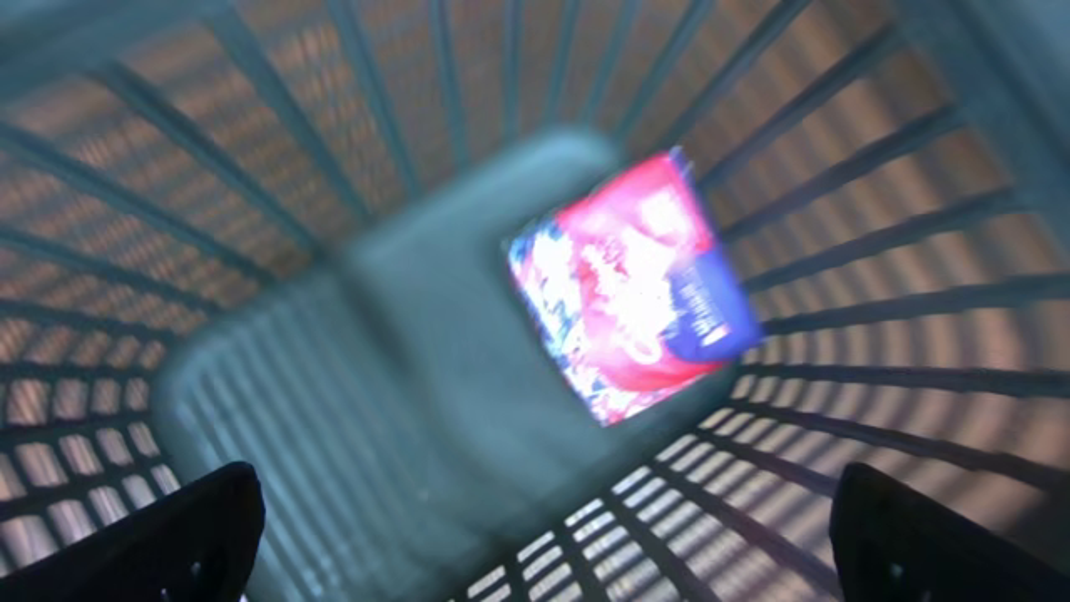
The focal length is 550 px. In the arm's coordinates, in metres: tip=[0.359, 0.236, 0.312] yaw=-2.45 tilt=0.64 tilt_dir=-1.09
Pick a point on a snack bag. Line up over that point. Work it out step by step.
Snack bag: pixel (619, 265)
Going straight down, the gripper lands at: (472, 419)
Offset right in the picture ~ 0.080 m
Offset up in the picture ~ 0.092 m
Picture right, in the arm's axes = (cos(yaw), sin(yaw)) = (cos(-2.45), sin(-2.45)) = (-0.770, -0.638)
Picture up, in the arm's axes = (-sin(yaw), cos(yaw)) = (0.638, -0.770)
Move = offset right * picture right + offset up * picture up = 0.080 * (-0.770, -0.638) + 0.092 * (0.638, -0.770) = (-0.003, -0.122) m
New position = tip + move = (0.359, 0.236) + (-0.003, -0.122) = (0.356, 0.114) m
Distance to move = sqrt((-0.003)**2 + (-0.122)**2) = 0.122 m
Already lined up (within 0.02 m)? 0.122 >= 0.02, so no
